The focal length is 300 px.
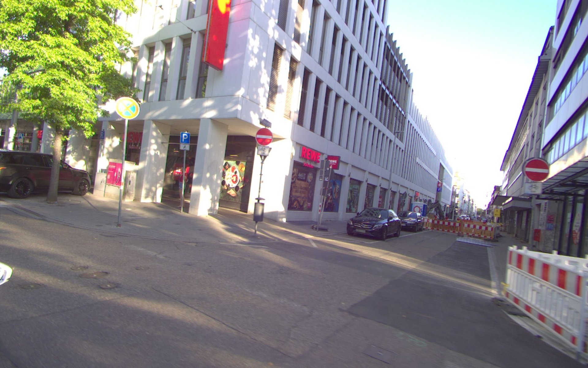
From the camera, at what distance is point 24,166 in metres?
11.3

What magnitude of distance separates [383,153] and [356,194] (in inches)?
236

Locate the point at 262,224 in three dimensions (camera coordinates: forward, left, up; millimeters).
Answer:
(12890, 1415, -1314)

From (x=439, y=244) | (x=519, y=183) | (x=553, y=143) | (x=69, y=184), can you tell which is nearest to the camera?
(x=69, y=184)

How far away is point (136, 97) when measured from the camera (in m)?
15.0

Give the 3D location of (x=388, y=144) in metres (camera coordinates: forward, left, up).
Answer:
(28.40, -8.79, 4.34)

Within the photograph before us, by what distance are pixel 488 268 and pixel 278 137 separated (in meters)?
9.64

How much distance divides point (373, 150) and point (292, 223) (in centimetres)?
1297

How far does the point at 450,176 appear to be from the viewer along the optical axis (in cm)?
7927

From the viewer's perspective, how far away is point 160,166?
14.9m

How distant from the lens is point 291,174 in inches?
584

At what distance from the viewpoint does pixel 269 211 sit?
47.7ft

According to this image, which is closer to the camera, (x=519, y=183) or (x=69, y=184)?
(x=69, y=184)

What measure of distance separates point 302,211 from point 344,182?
5360 millimetres

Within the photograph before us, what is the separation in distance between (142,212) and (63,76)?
539 centimetres

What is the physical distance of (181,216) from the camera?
11.8 meters

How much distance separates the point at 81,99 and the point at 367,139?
18.3m

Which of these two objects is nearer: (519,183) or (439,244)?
(439,244)

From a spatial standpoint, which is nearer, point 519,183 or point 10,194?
point 10,194

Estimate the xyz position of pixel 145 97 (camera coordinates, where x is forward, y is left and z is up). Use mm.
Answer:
(15342, 7583, 4616)

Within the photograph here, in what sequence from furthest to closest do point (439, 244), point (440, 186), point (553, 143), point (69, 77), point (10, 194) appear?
point (440, 186) > point (553, 143) > point (439, 244) > point (69, 77) > point (10, 194)

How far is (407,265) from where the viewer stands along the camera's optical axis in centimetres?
844

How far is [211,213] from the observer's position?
499 inches
